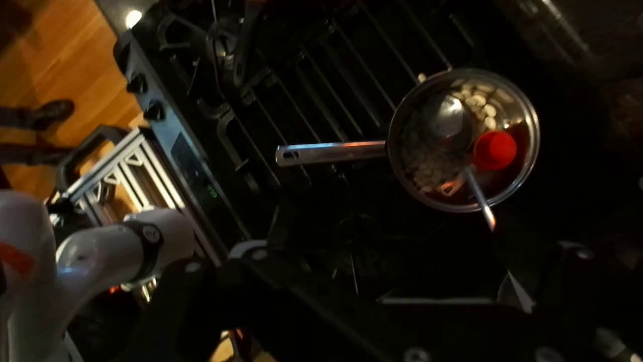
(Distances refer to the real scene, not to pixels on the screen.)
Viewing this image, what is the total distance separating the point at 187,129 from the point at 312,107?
0.269 meters

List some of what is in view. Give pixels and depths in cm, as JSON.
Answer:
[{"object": "red cup", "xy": [495, 150], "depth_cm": 50.1}, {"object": "pot", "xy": [534, 125], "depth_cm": 45.6}, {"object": "silver spoon", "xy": [480, 193], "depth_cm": 48.1}]

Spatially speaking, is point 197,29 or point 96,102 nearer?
point 197,29

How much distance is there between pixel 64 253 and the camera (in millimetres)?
609

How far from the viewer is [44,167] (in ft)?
6.579

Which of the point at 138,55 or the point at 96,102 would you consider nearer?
the point at 138,55

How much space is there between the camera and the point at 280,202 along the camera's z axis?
0.623m

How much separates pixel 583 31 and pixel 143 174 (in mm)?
884

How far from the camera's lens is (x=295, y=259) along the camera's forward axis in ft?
2.152

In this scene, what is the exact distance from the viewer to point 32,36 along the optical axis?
1.964 m

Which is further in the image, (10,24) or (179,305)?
(10,24)

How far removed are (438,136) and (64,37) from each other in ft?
7.058

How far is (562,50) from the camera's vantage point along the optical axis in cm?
54.1

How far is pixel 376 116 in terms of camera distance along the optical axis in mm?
621

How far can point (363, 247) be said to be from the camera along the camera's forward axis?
0.623 metres

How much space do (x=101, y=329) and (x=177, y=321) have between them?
0.856m

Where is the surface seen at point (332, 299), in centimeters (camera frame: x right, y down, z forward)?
(0.2, 2.8, 8.8)

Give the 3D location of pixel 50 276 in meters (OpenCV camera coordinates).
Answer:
(-0.396, 0.135, 0.532)
